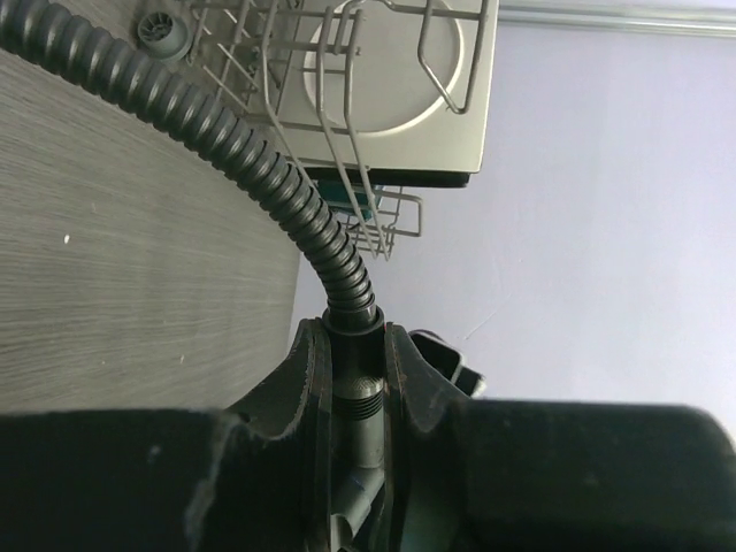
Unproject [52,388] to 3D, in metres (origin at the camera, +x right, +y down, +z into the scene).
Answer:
(-0.196, 0.068, 0.276)

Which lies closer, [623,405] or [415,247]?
[623,405]

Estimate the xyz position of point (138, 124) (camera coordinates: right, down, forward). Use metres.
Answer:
(-0.166, -0.111, 0.323)

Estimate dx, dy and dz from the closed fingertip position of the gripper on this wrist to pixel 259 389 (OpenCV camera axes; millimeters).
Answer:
(-19, 4, -59)

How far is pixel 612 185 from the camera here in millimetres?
768

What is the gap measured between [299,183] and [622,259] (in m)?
0.789

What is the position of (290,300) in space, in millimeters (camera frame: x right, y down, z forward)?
(-133, 38, 764)

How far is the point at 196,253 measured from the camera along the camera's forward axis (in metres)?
0.428

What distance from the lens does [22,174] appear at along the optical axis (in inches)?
9.35

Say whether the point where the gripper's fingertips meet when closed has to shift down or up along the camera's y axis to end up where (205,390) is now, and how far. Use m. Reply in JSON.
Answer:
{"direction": "down", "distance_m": 0.103}

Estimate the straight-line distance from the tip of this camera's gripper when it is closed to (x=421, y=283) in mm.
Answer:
650

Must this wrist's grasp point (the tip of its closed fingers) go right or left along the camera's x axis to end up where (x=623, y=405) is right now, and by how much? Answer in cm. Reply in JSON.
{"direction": "right", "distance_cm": 2.3}

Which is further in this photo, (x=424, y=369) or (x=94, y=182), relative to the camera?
(x=94, y=182)

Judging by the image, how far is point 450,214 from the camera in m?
0.794

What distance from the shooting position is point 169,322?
399mm

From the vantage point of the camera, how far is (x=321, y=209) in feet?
0.386

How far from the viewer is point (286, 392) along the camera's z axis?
88 millimetres

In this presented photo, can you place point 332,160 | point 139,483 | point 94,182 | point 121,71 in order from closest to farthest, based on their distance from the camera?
point 139,483 → point 121,71 → point 94,182 → point 332,160

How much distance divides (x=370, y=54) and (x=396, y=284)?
429 millimetres

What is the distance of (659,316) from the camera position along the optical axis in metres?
0.752

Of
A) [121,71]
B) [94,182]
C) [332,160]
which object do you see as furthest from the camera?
[332,160]

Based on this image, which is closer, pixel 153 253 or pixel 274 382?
pixel 274 382

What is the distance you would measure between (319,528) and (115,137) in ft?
1.013

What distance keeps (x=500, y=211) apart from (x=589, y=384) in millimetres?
331

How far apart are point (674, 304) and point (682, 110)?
32.9cm

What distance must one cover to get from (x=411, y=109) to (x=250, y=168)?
1.119 ft

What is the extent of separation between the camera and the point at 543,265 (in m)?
0.776
